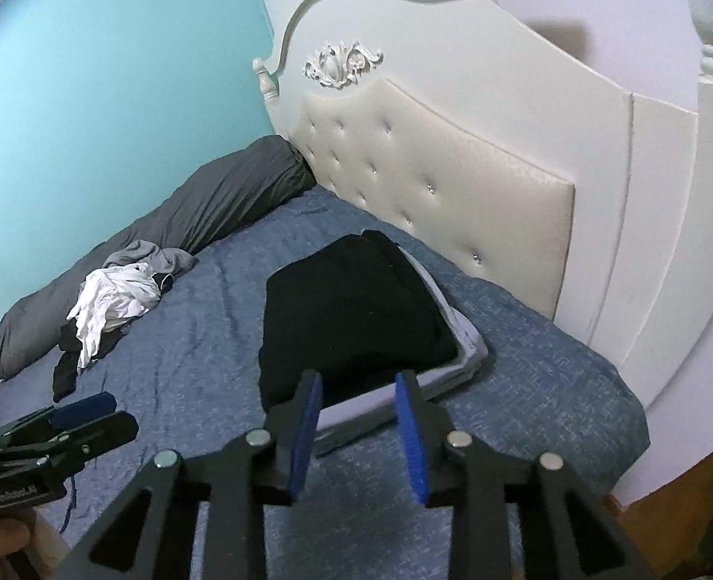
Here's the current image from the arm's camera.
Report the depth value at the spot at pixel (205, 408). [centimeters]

44.4 cm.

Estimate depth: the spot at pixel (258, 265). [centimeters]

74.2 cm.

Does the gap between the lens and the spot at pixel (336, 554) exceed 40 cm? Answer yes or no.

No.

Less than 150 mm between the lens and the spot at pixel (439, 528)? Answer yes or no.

No.

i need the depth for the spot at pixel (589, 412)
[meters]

0.245 m.

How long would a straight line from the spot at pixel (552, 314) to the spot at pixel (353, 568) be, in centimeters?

38.4 cm.

